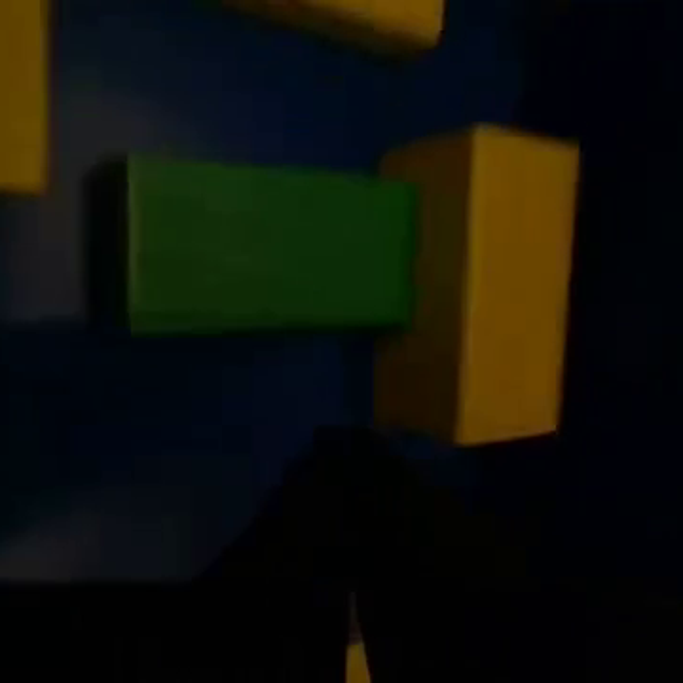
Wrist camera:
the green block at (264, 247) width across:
3.0 centimeters
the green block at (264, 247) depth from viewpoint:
11.4 centimeters
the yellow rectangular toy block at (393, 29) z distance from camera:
12.7 centimeters
